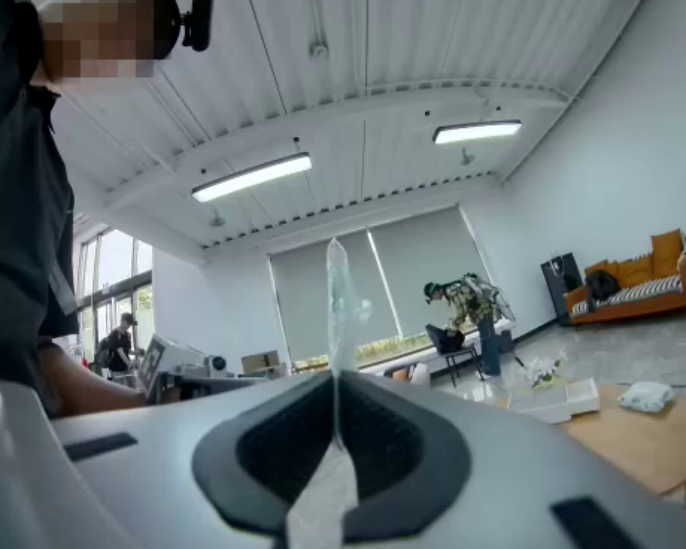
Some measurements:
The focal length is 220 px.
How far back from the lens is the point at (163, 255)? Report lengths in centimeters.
374.0 centimeters
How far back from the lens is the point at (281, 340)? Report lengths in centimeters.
345.7 centimeters
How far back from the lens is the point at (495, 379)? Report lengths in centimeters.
222.8 centimeters
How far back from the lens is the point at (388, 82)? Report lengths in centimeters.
160.4 centimeters
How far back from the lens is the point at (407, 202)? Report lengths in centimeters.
362.5 centimeters
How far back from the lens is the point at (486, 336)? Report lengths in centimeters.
240.6 centimeters
